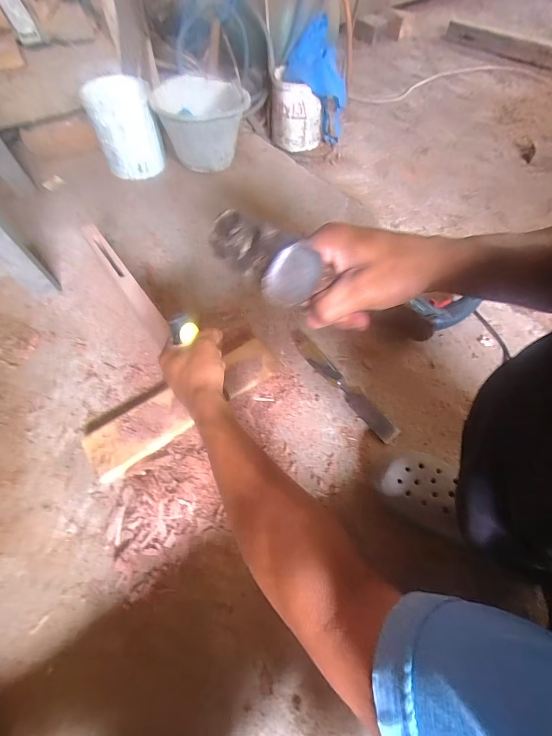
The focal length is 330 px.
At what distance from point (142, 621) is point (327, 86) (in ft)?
4.608

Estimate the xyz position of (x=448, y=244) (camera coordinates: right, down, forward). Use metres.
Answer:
(0.129, -0.092, 0.247)

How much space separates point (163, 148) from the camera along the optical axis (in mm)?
994

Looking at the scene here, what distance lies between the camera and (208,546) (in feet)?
1.660

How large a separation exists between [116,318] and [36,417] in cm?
25.0

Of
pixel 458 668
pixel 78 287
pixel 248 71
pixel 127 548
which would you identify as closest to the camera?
pixel 458 668

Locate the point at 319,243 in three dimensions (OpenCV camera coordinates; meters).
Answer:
(0.032, -0.091, 0.242)

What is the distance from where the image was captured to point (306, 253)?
0.181 m

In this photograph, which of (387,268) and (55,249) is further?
(55,249)

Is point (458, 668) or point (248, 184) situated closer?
point (458, 668)

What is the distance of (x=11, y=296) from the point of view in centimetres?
77.0

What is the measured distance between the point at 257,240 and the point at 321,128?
1.211 meters

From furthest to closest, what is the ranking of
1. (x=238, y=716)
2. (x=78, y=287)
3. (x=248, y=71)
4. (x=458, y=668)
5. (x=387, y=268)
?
(x=248, y=71)
(x=78, y=287)
(x=238, y=716)
(x=387, y=268)
(x=458, y=668)

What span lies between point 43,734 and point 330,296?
0.618 m

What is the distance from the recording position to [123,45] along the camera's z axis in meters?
0.946

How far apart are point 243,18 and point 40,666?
168.9 centimetres

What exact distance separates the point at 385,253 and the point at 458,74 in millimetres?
2054

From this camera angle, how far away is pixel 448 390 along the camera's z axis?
2.127 ft

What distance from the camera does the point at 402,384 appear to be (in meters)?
0.657

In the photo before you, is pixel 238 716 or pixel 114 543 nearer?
pixel 238 716

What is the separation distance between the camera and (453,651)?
147 millimetres

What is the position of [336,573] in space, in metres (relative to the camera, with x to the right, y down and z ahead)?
(0.039, 0.132, 0.212)

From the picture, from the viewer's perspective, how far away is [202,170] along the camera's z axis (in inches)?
39.51
